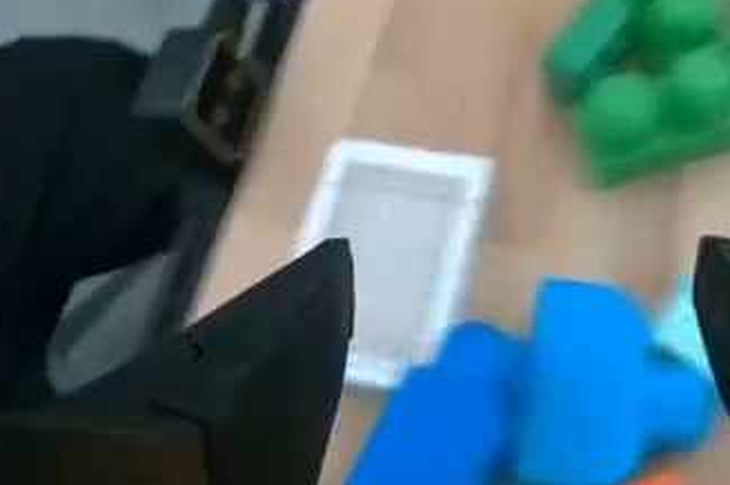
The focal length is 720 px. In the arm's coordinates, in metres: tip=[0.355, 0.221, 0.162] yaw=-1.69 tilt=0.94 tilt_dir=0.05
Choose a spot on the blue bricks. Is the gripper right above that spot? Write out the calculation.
Blue bricks: pixel (506, 410)
Going straight down, the gripper lands at: (579, 428)
Offset right in the picture ≈ -0.019 m
Offset up in the picture ≈ 0.002 m
Picture right, in the arm's axes = (cos(yaw), sin(yaw)) = (cos(-1.69), sin(-1.69)) = (-0.119, -0.993)
Picture up, in the arm's axes = (-sin(yaw), cos(yaw)) = (0.993, -0.119)
Move = offset right × picture right + offset up × picture up = -0.019 × (-0.119, -0.993) + 0.002 × (0.993, -0.119) = (0.004, 0.019) m
New position = tip + move = (0.355, 0.221) + (0.004, 0.019) = (0.359, 0.240) m
Distance to move = √(0.004² + 0.019²) = 0.019 m
Lined up (within 0.02 m)? 0.019 < 0.02, so yes
